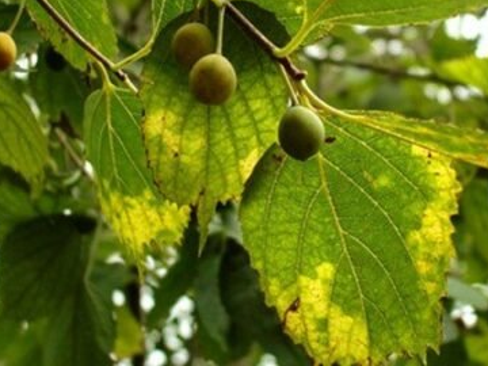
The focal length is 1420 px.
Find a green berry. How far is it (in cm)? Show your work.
Pixel: (213, 79)
Edge pixels: (210, 105), (216, 53)
Apparent span = √((216 − 210)² + (105 − 53)²) = 52 px
Physical span ≈ 1.1 cm
Distance from the camera = focal length × physical span ÷ apparent span = 1420 × 1.1 ÷ 52 = 30.0 cm
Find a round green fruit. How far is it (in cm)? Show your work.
Pixel: (301, 133)
Edge pixels: (296, 106), (305, 159)
Apparent span = √((305 − 296)² + (159 − 106)²) = 54 px
Physical span ≈ 1.1 cm
Distance from the camera = focal length × physical span ÷ apparent span = 1420 × 1.1 ÷ 54 = 28.9 cm
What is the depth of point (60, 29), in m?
0.367
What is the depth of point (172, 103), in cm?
30.7
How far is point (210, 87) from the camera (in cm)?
29.0
